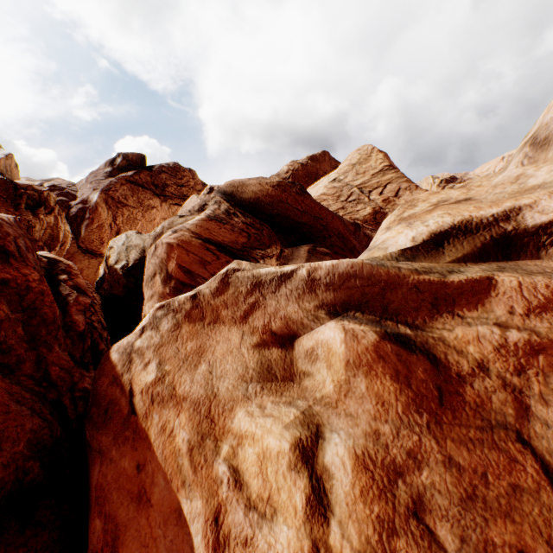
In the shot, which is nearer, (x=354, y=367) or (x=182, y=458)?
(x=354, y=367)

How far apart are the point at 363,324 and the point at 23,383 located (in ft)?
21.6

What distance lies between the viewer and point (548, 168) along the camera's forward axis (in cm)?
410

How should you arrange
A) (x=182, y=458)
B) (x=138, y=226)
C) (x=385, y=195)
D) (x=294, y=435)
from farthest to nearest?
(x=385, y=195) > (x=138, y=226) > (x=182, y=458) > (x=294, y=435)

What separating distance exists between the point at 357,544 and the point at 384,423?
1.24m

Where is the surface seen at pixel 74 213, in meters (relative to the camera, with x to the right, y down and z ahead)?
(-21.96, -6.82, 30.09)

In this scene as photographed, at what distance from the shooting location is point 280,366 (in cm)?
466

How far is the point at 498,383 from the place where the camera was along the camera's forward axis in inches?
125

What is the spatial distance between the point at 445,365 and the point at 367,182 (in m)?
41.6

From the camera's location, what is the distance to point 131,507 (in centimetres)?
412

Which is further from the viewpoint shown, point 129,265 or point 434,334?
point 129,265

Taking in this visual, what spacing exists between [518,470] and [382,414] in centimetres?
135

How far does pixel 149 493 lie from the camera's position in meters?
4.17

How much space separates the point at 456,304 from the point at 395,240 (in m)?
1.68

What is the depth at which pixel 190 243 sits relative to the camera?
9570 mm

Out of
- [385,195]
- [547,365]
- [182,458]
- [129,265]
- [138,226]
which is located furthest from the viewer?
[385,195]

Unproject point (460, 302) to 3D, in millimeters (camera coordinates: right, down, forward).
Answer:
(2335, 335, 3516)

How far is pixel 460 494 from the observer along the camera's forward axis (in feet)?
9.39

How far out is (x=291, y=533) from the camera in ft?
10.6

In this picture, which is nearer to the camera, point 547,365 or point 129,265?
point 547,365

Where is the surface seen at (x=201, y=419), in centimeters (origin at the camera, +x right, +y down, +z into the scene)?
(-119, 227, 439)

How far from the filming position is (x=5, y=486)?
395 centimetres

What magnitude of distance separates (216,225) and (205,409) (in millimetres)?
7811
